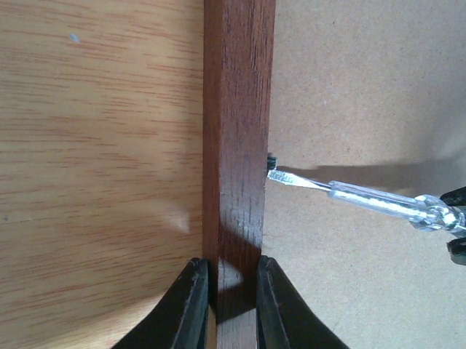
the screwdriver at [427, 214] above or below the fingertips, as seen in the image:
above
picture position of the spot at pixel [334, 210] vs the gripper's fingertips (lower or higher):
higher
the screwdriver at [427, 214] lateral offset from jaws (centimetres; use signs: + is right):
6.9
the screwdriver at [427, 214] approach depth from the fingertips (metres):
0.014
